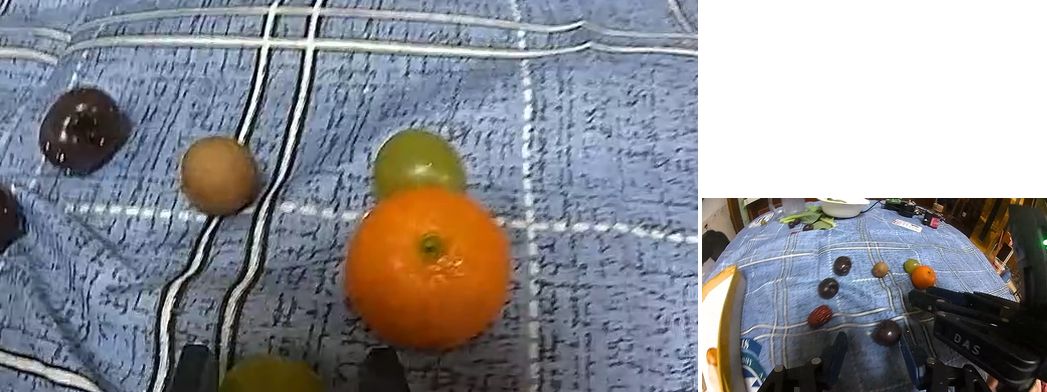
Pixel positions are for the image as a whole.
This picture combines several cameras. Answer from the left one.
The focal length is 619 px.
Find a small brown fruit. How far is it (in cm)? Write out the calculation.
Pixel: (219, 174)
Opposite edges: (178, 176), (261, 176)
Apparent span = 261 - 178 = 83 px
Actual span ≈ 2.2 cm
Distance from the camera = focal length × actual span / apparent span = 619 × 2.2 / 83 = 16.4 cm
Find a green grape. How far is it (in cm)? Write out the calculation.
Pixel: (418, 162)
Opposite edges: (372, 167), (460, 157)
Apparent span = √((460 - 372)² + (167 - 157)²) = 89 px
Actual span ≈ 2.2 cm
Distance from the camera = focal length × actual span / apparent span = 619 × 2.2 / 89 = 15.3 cm
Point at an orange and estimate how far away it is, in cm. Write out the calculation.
Pixel: (428, 269)
Opposite edges: (345, 257), (510, 279)
Apparent span = √((510 - 345)² + (279 - 257)²) = 166 px
Actual span ≈ 3.5 cm
Distance from the camera = focal length × actual span / apparent span = 619 × 3.5 / 166 = 13.1 cm
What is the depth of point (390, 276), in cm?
12.2
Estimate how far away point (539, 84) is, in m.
0.178
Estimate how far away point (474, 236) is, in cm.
12.0
